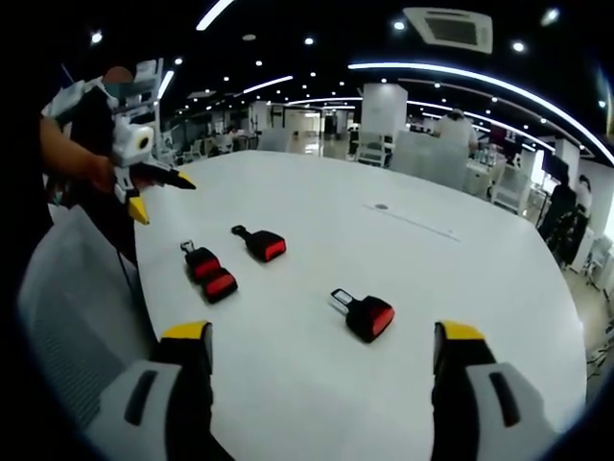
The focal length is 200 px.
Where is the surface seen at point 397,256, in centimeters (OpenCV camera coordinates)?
(16.0, 4.0, 36.5)

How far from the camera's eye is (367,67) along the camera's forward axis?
342.2cm

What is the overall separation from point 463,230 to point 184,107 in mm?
7141

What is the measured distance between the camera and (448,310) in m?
0.24

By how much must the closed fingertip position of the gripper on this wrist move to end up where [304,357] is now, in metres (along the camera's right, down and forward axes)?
(-0.014, 0.074, 0.071)

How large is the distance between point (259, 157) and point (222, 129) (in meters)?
5.74

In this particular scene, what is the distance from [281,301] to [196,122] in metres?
6.92

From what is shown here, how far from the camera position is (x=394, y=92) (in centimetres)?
379.8

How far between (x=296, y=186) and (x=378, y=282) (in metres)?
0.51

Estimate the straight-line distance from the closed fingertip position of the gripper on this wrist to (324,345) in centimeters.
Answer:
10.8

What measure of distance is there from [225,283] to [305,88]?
692.1 centimetres

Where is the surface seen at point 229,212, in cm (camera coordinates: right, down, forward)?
(-22.9, -6.3, 51.7)

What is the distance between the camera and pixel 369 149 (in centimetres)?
287.9

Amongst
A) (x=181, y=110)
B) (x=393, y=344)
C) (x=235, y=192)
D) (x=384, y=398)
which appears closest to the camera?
(x=384, y=398)

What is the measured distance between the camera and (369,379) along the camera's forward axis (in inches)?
6.71

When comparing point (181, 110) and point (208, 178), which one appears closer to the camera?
point (208, 178)

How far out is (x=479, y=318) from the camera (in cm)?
22.1

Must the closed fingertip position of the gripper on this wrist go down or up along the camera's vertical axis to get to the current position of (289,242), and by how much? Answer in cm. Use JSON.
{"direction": "up", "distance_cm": 4.9}

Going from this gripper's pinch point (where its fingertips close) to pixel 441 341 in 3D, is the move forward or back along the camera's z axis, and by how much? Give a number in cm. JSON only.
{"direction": "back", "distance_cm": 4.9}

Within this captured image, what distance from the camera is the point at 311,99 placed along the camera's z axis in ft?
18.51

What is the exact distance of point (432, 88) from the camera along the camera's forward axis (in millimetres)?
3646

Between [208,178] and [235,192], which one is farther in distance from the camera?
[208,178]

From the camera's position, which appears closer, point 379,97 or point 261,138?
point 261,138

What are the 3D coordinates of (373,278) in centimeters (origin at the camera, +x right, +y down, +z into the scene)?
(9.7, 6.8, 31.5)

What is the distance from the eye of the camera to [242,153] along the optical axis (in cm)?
159.8

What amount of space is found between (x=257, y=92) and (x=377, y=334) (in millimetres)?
7382

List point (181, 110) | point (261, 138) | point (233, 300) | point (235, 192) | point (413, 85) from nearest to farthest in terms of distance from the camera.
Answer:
1. point (233, 300)
2. point (235, 192)
3. point (261, 138)
4. point (413, 85)
5. point (181, 110)
